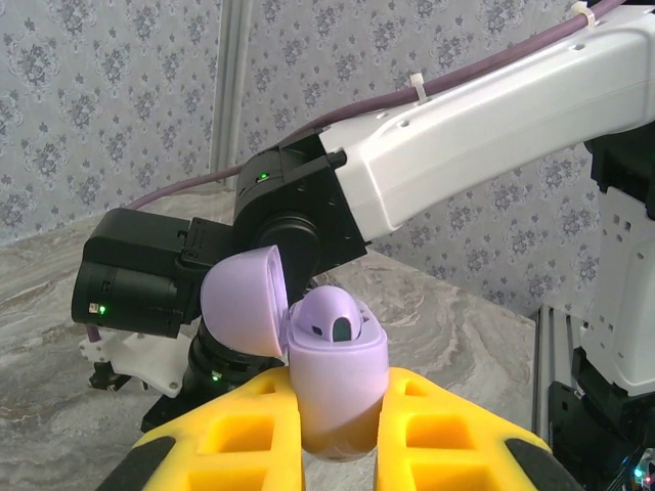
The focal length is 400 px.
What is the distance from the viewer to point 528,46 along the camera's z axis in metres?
0.21

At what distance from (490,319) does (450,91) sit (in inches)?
20.51

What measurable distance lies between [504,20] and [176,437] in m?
0.72

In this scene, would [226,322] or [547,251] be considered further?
[547,251]

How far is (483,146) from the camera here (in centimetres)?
21.1

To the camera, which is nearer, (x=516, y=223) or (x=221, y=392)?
(x=221, y=392)

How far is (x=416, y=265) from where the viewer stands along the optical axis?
2.673ft

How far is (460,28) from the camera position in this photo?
63.5 centimetres

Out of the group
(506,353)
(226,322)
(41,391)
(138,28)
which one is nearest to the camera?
(226,322)

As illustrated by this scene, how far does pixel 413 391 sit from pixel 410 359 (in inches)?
18.58

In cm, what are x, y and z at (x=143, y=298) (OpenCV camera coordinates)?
(-10.5, 2.9, 22.3)

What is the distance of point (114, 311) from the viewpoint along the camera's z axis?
0.727 feet

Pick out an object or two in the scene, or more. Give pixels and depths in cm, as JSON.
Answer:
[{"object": "lilac charging case", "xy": [338, 358], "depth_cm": 7.3}]

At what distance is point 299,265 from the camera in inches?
8.05

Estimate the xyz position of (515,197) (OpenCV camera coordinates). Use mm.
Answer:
(314, -83, 687)

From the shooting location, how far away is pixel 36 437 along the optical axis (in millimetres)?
342

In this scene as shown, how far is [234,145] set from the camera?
2.968 ft

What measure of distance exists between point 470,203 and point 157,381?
0.60 metres
